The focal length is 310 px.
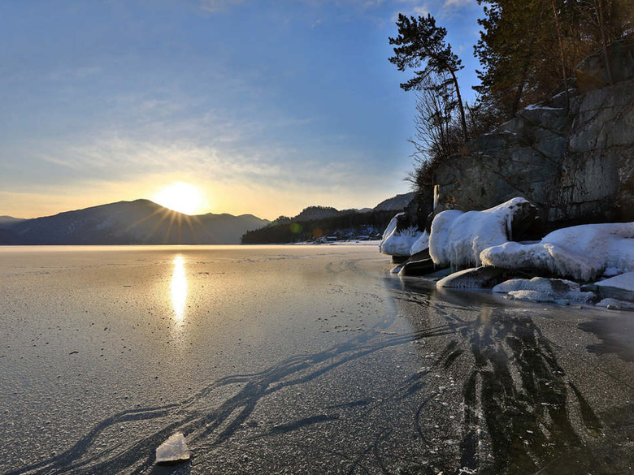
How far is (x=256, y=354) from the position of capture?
3.61m

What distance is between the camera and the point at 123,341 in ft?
13.6

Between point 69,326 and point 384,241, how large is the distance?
17549 millimetres

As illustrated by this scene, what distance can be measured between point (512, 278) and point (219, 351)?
8067mm

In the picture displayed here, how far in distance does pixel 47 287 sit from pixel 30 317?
4084mm

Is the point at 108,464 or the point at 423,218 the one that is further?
the point at 423,218

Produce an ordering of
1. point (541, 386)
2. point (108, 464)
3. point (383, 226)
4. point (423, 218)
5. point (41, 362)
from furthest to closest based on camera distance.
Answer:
point (383, 226)
point (423, 218)
point (41, 362)
point (541, 386)
point (108, 464)

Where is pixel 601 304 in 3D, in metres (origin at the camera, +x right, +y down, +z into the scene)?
(5.65, 1.34, 5.93)

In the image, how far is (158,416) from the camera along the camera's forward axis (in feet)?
7.52

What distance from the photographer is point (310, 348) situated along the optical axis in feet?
12.4

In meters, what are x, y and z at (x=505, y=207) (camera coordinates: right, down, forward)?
(6.53, -1.03, 10.50)

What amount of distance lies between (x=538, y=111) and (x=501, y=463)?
15813mm

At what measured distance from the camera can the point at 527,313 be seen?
5.41 meters

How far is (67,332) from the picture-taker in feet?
14.9

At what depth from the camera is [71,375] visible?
3.06m

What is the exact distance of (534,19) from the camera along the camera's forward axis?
14817mm

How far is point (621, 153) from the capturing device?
10036 millimetres

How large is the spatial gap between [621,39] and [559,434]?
641 inches

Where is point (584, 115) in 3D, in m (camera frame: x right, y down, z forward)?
(10.22, -4.63, 11.44)

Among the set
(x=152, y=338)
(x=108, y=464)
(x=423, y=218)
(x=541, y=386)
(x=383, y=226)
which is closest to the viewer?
(x=108, y=464)

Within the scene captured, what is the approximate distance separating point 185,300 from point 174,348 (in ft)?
11.3

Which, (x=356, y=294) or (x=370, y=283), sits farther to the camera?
(x=370, y=283)
